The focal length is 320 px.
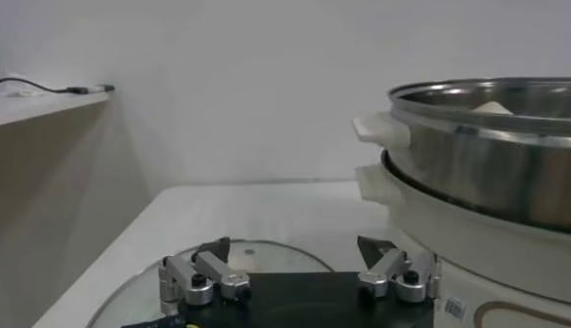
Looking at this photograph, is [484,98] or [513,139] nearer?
[513,139]

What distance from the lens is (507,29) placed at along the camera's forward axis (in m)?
0.595

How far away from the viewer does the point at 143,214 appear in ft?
1.913

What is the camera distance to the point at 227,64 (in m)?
0.632

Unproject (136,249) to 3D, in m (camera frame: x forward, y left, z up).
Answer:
(0.475, 0.226, -0.129)

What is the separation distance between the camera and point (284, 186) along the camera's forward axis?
0.683 metres

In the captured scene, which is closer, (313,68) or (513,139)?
(513,139)

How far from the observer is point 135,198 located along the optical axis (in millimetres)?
723

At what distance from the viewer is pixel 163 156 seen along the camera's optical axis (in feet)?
2.274

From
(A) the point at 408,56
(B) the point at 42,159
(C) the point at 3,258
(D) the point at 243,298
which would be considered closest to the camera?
(D) the point at 243,298

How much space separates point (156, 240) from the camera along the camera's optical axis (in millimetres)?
496

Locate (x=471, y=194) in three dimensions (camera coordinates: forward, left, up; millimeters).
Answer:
(243, -139, -23)

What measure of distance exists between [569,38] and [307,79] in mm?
472

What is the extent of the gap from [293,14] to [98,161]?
0.516m

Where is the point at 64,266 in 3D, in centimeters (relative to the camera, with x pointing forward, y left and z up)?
(77.1, 55.1, -25.4)

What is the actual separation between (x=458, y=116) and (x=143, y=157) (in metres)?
0.630

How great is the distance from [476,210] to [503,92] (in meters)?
0.267

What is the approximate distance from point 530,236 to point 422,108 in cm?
12.1

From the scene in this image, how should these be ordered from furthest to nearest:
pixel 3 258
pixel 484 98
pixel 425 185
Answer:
pixel 3 258 → pixel 484 98 → pixel 425 185

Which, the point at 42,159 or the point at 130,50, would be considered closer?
the point at 130,50

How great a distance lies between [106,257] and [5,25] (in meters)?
0.526

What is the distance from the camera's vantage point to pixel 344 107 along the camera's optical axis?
25.69 inches

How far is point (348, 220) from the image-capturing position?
20.93 inches
